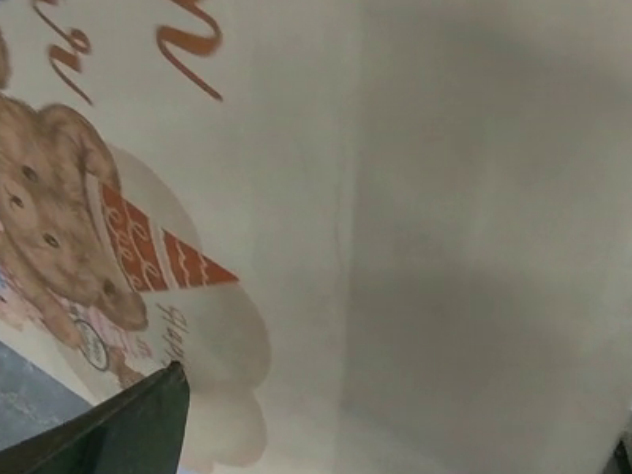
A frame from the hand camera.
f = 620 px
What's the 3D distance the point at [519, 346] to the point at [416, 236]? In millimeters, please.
23 millimetres
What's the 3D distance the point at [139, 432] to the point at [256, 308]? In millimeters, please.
32 millimetres
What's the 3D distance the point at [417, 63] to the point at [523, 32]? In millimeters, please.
15 millimetres
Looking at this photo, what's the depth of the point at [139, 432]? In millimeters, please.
118 millimetres
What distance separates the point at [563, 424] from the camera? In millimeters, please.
93 millimetres
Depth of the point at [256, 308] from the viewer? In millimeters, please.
123 millimetres
